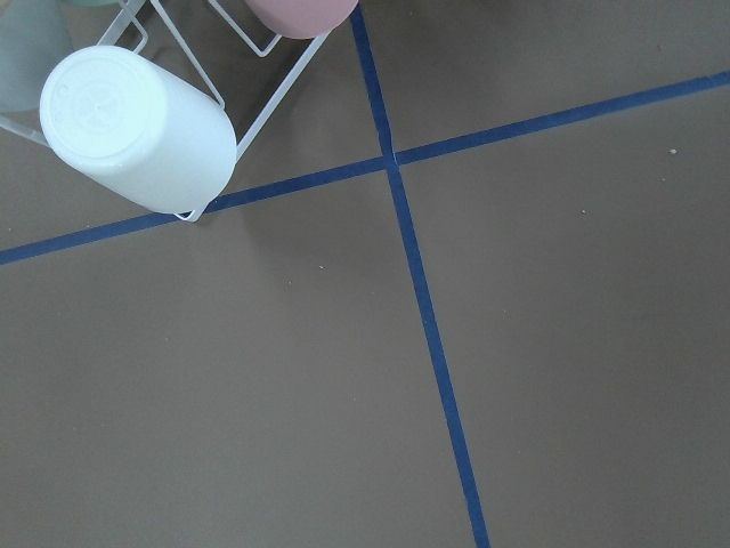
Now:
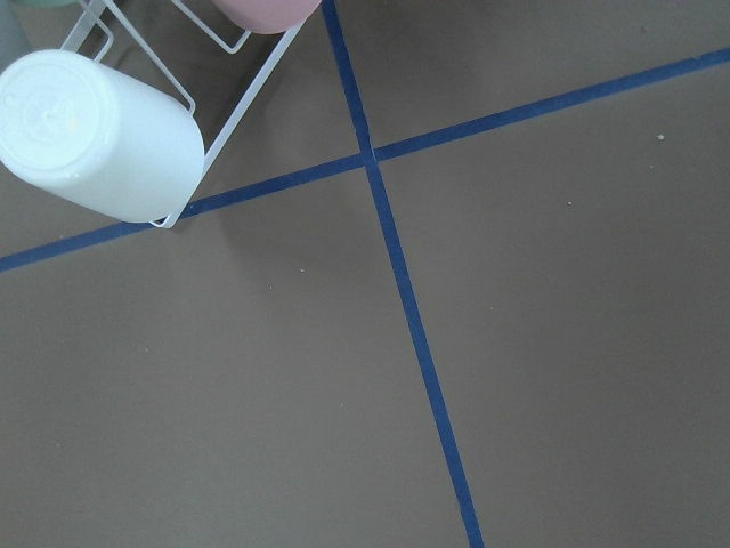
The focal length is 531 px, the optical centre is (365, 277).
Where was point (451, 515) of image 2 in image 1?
[458, 511]
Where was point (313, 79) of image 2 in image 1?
[339, 84]
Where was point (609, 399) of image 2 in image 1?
[616, 403]
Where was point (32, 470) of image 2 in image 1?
[49, 454]
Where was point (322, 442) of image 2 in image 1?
[334, 436]
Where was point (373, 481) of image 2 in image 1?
[383, 475]
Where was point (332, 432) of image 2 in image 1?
[345, 426]
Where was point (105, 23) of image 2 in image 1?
[140, 22]
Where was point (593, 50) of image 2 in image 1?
[610, 66]
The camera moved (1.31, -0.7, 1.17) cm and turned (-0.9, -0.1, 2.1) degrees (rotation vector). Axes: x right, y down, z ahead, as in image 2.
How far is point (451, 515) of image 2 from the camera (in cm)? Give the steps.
Match in image 1: (458, 511)
Lens distortion: small
Corrected for the turn = (458, 511) rotated by (0.9, 0.1, -2.1) degrees = (467, 498)
Disparity in y = 498 - 515 = -17 px
Pixels from centre = 498 - 277 = 221 px
Depth = (focal length * move down - pixels from centre * move ahead) / disparity = (531 * (-0.7) - 221 * 1.17) / (-17) = (-371.7 - 258.57) / (-17) = -630.27 / (-17) = 37.1 cm
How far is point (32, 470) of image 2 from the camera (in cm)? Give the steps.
Match in image 1: (49, 454)
Lens distortion: small
Corrected for the turn = (49, 454) rotated by (0.9, 0.1, -2.1) degrees = (58, 456)
Disparity in x = 58 - 32 = 26 px
Pixels from centre = 58 - 365 = -307 px
Depth = (focal length * move right - pixels from centre * move ahead) / disparity = (531 * 1.31 - (-307) * 1.17) / 26 = (695.61 - (-359.19)) / 26 = 1054.8 / 26 = 40.6 cm
